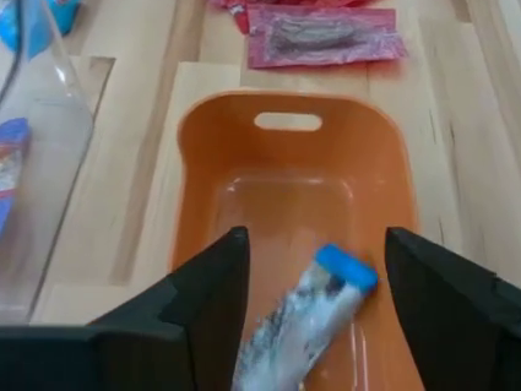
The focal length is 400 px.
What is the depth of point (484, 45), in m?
0.300
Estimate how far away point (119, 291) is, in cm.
19.9
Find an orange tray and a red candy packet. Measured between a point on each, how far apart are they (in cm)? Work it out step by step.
Orange tray: pixel (294, 178), depth ≈ 22.8 cm
Red candy packet: pixel (310, 36), depth ≈ 28.3 cm
Offset in the image plane ≈ 10.2 cm
Depth offset = 28.3 − 22.8 = 5.5 cm
Straight-line distance = √(offset in the image plane² + depth offset²) = √(10.2² + 5.5²) = 11.6 cm
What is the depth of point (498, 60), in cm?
29.3
